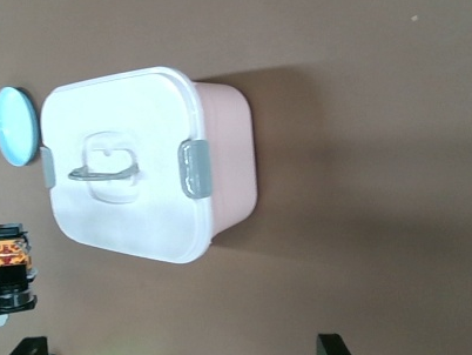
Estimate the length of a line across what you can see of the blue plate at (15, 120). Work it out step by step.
Physical size ≈ 18.6 cm
Opposite edges: (15, 88), (15, 165)
Size in the image = 165 - 88 = 77 px
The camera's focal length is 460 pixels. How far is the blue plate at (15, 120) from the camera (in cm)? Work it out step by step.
Distance from the camera = focal length · physical size / size in the image = 460 · 18.6 / 77 = 111.1 cm
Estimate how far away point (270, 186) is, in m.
0.631
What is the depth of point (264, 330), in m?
0.684
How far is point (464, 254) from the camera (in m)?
0.482
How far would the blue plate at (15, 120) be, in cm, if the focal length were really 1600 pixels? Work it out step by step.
Distance from the camera = focal length · physical size / size in the image = 1600 · 18.6 / 77 = 386.5 cm
